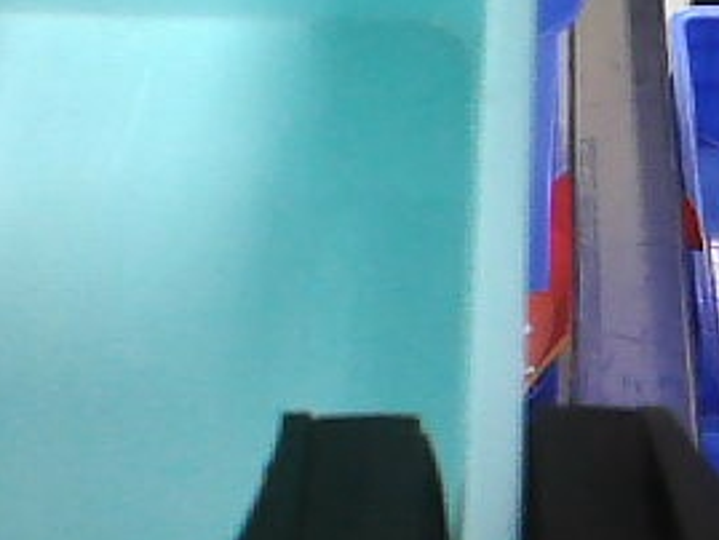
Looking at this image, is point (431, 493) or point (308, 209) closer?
point (431, 493)

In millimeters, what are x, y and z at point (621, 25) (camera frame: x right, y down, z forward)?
(103, -96, 510)

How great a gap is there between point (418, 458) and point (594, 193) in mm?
360

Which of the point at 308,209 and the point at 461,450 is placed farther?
the point at 308,209

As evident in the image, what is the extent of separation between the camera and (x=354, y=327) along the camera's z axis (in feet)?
0.769

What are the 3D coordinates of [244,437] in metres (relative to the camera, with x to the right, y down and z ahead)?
(-0.019, 0.028, 0.232)

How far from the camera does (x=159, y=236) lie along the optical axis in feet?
0.753

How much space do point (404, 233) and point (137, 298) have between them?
0.048 metres

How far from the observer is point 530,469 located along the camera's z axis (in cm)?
10.4

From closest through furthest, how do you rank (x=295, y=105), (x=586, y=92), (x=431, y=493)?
1. (x=431, y=493)
2. (x=295, y=105)
3. (x=586, y=92)

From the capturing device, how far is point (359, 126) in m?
0.229

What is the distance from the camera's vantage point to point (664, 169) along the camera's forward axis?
46.0cm

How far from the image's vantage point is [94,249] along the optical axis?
232 millimetres

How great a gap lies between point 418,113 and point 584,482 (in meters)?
0.142

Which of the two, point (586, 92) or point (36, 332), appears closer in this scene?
point (36, 332)

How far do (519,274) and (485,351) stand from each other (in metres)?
0.011

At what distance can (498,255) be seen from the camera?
0.119 m

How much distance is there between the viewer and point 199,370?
8.79 inches

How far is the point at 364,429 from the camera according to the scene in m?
0.110

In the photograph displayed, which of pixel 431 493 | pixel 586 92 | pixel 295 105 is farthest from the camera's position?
pixel 586 92

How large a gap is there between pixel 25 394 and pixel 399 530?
14.2 cm

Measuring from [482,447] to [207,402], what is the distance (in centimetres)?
12.6

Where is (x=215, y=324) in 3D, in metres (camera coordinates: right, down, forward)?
(-0.024, 0.009, 0.223)
